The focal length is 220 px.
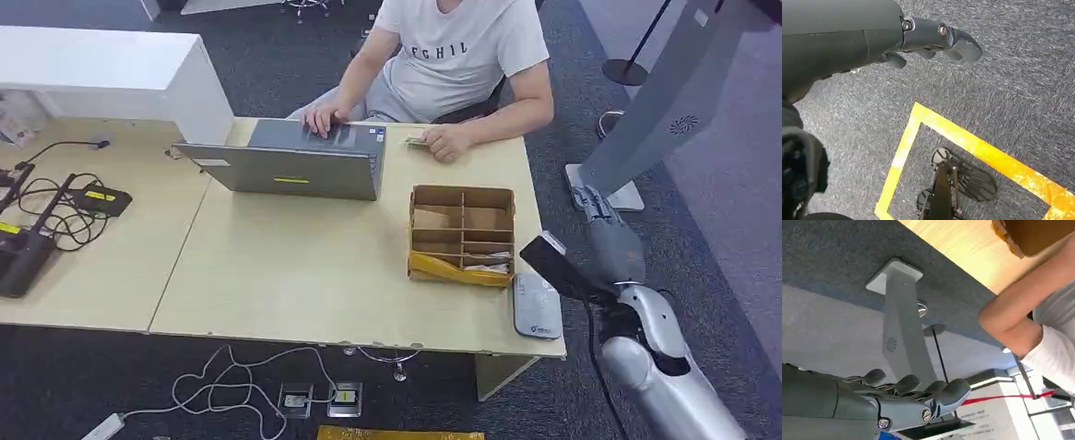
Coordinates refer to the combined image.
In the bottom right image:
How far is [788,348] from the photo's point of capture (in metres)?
2.049

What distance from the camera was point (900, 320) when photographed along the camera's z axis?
1.296 m

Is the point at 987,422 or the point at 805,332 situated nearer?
the point at 805,332

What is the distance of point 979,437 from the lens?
4.529m

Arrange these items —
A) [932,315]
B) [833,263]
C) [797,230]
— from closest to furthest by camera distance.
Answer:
[797,230] → [833,263] → [932,315]

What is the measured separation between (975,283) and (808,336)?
155.1 cm

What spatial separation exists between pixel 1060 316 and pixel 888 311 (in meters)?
0.914

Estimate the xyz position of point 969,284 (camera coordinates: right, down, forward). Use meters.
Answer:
(0.322, -0.366, 1.856)

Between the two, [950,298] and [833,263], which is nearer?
[833,263]

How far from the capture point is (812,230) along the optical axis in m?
1.052

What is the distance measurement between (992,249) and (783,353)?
237.9 centimetres

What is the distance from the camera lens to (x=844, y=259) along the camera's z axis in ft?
4.178

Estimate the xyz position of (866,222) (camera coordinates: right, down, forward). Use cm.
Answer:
(-30.8, -53.7, 109.3)

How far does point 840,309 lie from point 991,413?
385.7cm

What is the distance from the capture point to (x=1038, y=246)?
21.8cm

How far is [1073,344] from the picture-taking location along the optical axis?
633mm

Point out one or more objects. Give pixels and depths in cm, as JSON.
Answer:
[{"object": "grey stand", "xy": [903, 322], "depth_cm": 130.2}]

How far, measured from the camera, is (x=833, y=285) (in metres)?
1.453
